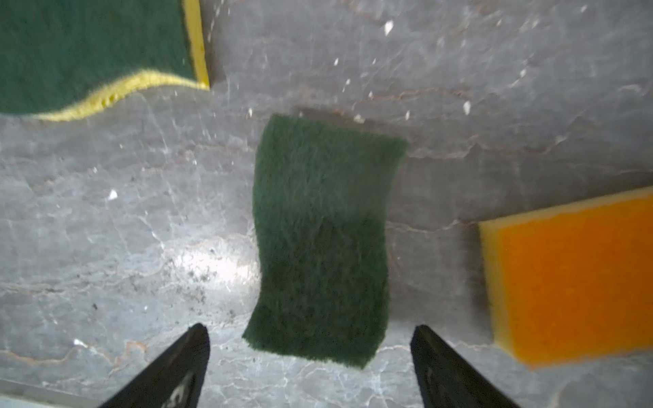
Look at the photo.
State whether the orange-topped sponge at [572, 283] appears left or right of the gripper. Right
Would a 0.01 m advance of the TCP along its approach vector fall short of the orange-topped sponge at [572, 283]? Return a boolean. True
